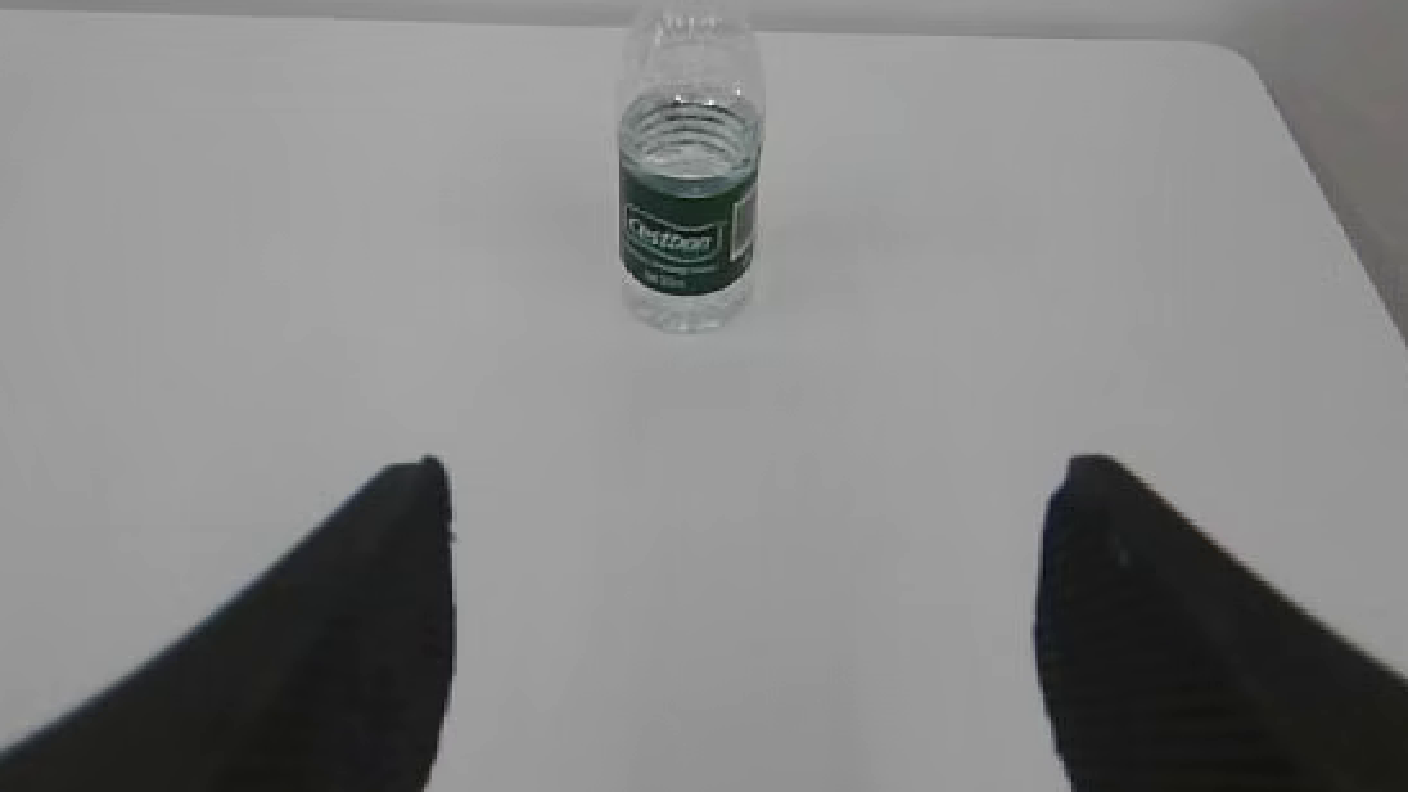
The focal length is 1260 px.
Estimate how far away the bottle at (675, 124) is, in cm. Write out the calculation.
True span ≈ 5.7 cm
Opposite edges: (617, 124), (764, 124)
Span in pixels = 764 − 617 = 147 px
Distance = focal length × true span / span in pixels = 1260 × 5.7 / 147 = 48.9 cm
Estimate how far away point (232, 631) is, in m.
0.087
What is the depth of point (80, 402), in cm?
49.4
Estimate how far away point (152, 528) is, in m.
0.452
